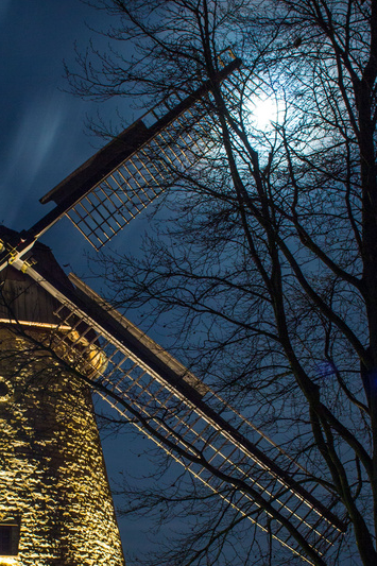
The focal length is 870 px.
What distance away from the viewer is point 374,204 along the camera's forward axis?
29.1 feet

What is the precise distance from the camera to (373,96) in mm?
9269

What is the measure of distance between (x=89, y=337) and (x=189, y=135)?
39.3ft

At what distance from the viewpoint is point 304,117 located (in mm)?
9023

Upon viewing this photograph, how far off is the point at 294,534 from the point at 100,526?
11.8 metres

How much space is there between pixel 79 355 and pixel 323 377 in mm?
11413

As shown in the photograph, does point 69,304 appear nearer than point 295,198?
No

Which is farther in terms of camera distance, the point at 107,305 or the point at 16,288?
the point at 16,288

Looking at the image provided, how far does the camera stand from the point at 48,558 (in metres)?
17.6

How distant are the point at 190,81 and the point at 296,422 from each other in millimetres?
3710

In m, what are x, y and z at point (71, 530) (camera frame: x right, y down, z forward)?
(-2.52, 5.36, 18.28)

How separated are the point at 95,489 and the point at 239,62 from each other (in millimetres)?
12789

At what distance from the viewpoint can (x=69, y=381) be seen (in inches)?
795

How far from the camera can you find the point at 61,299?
19.9m

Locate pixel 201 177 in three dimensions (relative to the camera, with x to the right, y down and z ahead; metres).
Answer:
(0.12, -1.08, 9.19)

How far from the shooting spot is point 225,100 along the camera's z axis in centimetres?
929

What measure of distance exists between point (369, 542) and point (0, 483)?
1149cm

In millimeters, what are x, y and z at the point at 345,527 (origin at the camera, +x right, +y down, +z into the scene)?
(1790, 2782, 9814)

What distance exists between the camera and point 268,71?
9.17m

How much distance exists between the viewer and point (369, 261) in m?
9.03

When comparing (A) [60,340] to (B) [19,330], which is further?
(A) [60,340]
